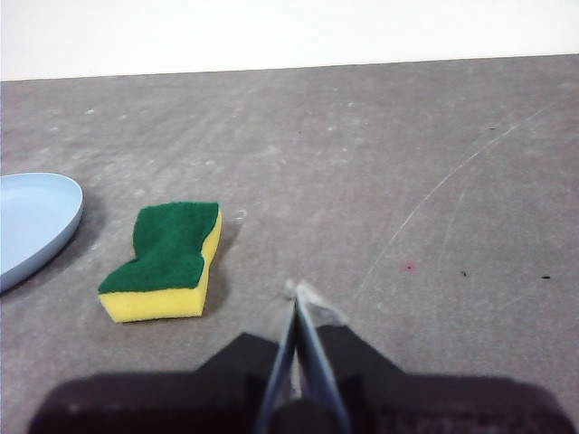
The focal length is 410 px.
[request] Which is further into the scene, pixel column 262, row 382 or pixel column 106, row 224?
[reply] pixel column 106, row 224
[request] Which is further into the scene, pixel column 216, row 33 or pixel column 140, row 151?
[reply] pixel column 216, row 33
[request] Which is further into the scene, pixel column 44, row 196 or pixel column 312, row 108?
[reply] pixel column 312, row 108
